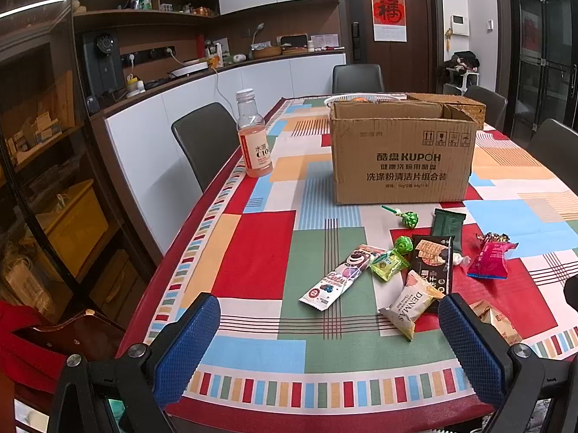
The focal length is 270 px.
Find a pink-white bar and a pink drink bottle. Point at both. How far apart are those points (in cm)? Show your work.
Pink-white bar: at (340, 281), depth ~ 30.3 cm
Pink drink bottle: at (254, 135), depth ~ 52.0 cm
Gap in the image plane ~ 30.0 cm
Depth gap = 52.0 - 30.3 = 21.7 cm
Total distance = sqrt(gap in the image plane**2 + depth gap**2) = sqrt(30.0**2 + 21.7**2) = 37.0 cm
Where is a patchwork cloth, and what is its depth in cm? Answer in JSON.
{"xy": [254, 254], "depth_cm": 37.1}
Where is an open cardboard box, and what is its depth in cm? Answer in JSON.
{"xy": [403, 154], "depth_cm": 38.5}
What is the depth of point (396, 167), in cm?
39.8
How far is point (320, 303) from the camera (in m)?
0.285
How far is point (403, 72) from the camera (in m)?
2.341
